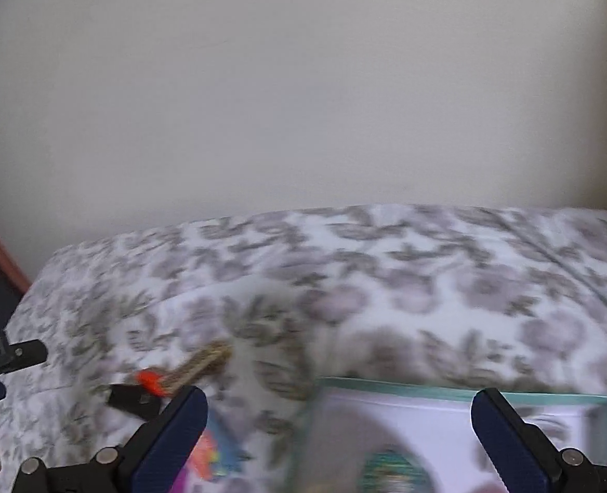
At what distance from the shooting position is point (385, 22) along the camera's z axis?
278 millimetres

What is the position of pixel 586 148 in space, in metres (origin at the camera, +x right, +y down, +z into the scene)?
(0.346, -0.144, 0.271)

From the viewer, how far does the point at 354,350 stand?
26.5 cm

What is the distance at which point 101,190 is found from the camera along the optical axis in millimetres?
572

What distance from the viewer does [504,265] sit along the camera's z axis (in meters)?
0.279

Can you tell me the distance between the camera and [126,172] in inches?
20.53

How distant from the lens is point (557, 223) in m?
0.297

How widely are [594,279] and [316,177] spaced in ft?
1.194

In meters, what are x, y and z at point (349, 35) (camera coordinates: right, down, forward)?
(0.043, -0.238, 0.299)

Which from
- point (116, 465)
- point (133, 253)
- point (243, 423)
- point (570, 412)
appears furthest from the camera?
point (133, 253)

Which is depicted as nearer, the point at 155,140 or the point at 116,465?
the point at 116,465

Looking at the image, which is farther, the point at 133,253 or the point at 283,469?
the point at 133,253

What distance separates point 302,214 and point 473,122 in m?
0.251

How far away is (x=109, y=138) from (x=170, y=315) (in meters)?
0.356

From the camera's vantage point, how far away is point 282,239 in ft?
1.340

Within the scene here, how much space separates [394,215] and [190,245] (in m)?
0.297

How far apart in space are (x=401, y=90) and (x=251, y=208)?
0.277 m

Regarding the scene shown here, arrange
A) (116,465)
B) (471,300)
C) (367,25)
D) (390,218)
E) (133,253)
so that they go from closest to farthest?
(116,465) < (471,300) < (367,25) < (390,218) < (133,253)

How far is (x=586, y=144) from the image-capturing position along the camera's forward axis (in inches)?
10.58

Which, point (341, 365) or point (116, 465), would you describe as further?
point (341, 365)

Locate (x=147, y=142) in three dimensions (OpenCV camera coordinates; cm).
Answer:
(-25.7, -17.9, 46.6)

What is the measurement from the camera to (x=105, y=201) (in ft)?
1.934

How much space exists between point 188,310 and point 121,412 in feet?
0.491
